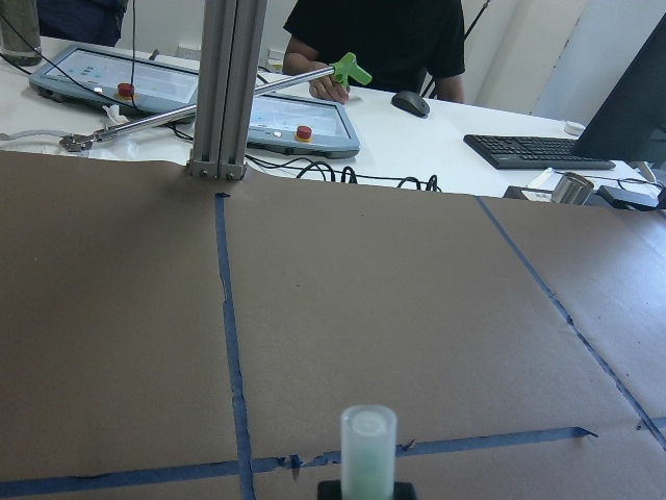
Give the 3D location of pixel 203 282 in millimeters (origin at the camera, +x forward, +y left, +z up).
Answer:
(473, 127, -29)

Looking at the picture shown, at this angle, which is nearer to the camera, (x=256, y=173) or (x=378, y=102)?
(x=256, y=173)

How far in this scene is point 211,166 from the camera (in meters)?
0.594

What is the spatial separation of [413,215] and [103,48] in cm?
80.6

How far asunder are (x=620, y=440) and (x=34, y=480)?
47.8 centimetres

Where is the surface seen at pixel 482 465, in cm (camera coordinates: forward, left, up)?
(39.1, -12.0, -17.2)

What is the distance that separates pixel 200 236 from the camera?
526mm

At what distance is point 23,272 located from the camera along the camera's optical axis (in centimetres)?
42.9

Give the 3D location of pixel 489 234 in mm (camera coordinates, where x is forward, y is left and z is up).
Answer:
(683, -220, 25)

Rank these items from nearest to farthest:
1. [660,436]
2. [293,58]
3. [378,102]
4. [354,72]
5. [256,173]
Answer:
[660,436] < [256,173] < [354,72] < [378,102] < [293,58]

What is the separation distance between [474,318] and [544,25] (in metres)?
2.048

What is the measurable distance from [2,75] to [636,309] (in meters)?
1.117

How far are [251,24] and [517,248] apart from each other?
1.462 feet

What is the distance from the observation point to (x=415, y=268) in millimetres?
578

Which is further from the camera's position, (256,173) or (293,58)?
(293,58)

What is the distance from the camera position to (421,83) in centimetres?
154.5

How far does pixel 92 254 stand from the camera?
46.6 cm

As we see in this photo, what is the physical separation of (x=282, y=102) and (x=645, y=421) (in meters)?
0.864

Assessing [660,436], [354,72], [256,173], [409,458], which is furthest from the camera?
[354,72]

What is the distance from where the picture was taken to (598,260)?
0.702m

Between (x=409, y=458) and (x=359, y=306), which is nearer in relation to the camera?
(x=409, y=458)

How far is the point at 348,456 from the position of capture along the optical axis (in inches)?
7.27

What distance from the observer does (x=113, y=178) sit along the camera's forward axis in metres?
0.569
